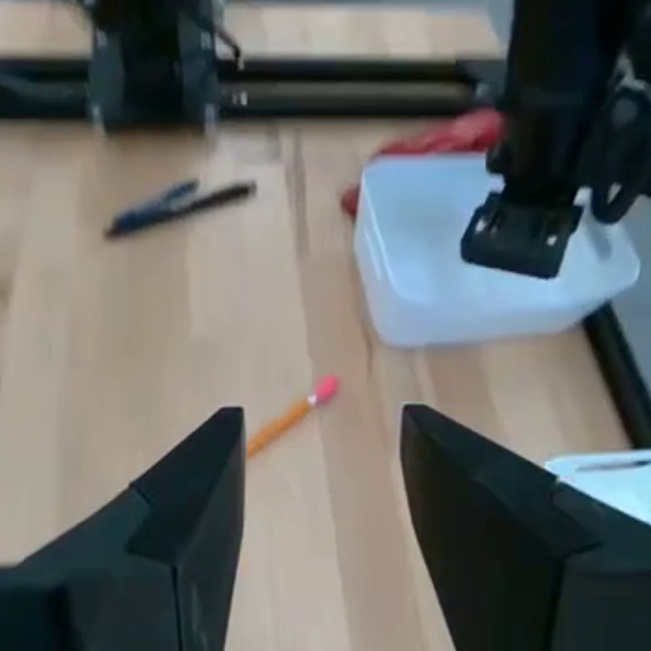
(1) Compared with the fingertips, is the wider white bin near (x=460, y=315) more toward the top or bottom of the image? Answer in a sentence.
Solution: The wider white bin near (x=460, y=315) is closer to the top edge than the fingertips.
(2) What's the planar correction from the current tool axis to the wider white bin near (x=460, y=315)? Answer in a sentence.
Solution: The alignment correction needed for the wider white bin near (x=460, y=315) in the end effector's frame is 124 millimeters to the right and 90 millimeters down.
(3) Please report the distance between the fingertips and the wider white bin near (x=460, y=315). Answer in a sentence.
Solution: The wider white bin near (x=460, y=315) is 363 millimeters away.
